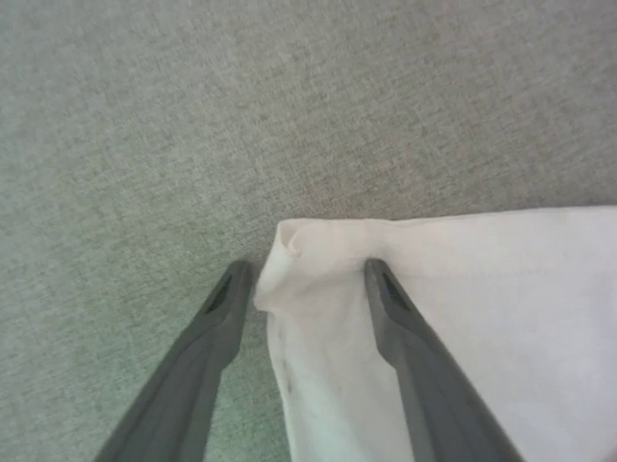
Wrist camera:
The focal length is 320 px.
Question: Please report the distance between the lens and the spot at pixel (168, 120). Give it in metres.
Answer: Approximately 0.099 m.

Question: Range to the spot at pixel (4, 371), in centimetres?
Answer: 9.8 cm from the camera.

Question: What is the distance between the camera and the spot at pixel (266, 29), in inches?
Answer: Around 3.9 in.

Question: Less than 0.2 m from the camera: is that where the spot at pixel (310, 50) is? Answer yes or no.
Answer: yes

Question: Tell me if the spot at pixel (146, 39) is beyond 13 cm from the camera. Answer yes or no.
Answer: no

